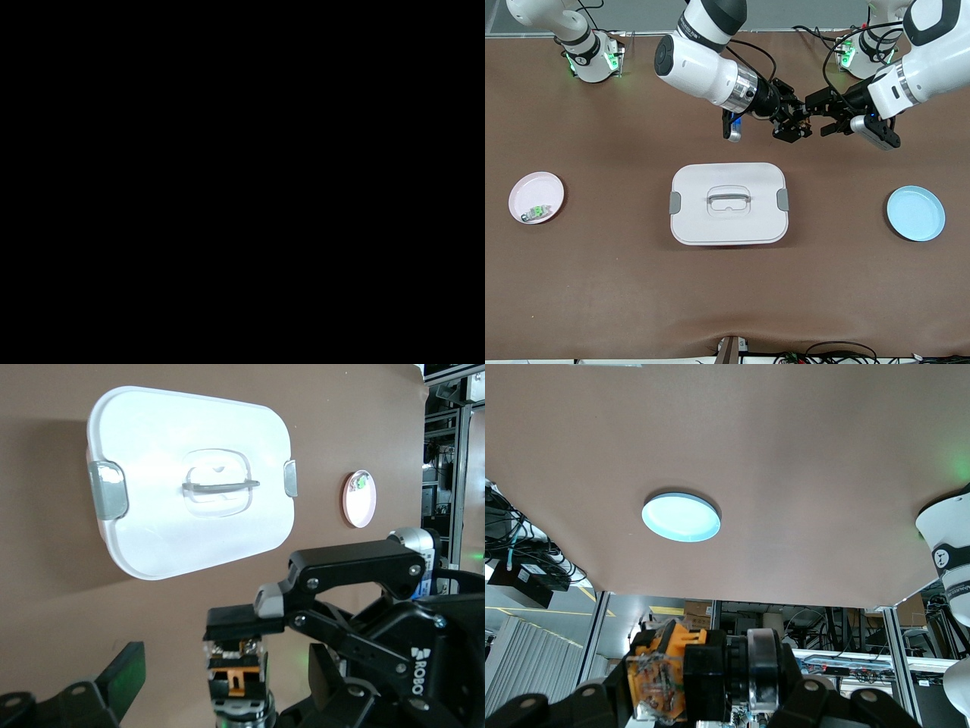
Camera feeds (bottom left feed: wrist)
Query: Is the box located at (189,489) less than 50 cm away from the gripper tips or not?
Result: yes
